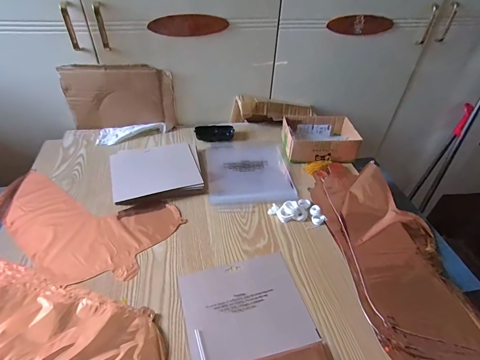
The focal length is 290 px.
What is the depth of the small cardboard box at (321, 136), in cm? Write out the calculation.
Edge pixels: (282, 139), (362, 139)
True size: about 21.6 cm
Size in pixels = 362 - 282 = 80 px
Depth = focal length * true size / size in pixels = 290 * 21.6 / 80 = 78.3 cm
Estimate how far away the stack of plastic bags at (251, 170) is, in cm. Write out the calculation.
Edge pixels: (207, 176), (289, 171)
True size: about 20.9 cm
Size in pixels = sqrt((289 - 207)^2 + (176 - 171)^2) = 82 px
Depth = focal length * true size / size in pixels = 290 * 20.9 / 82 = 73.9 cm
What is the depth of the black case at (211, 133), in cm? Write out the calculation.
Edge pixels: (195, 133), (234, 133)
True size: about 11.3 cm
Size in pixels = 234 - 195 = 39 px
Depth = focal length * true size / size in pixels = 290 * 11.3 / 39 = 84.0 cm
